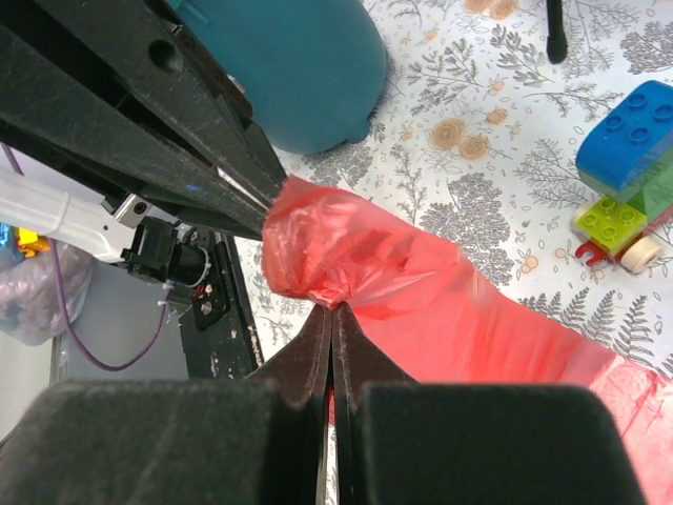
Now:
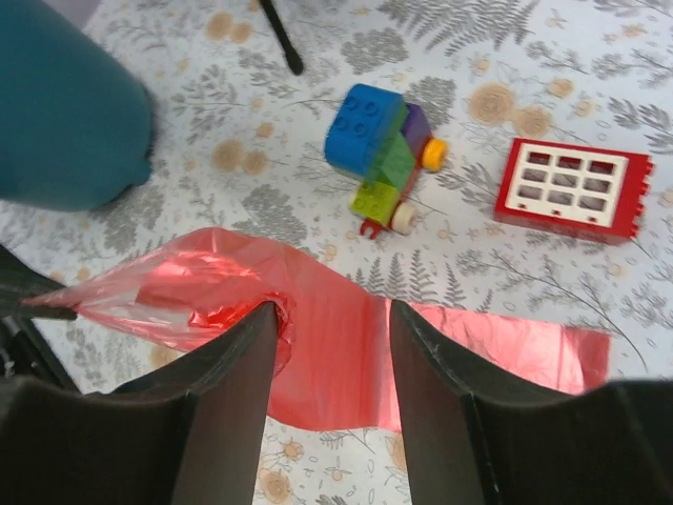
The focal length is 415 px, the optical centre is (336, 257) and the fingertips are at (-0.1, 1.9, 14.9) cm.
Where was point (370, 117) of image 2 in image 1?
[659, 123]
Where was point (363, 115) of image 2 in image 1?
[649, 119]
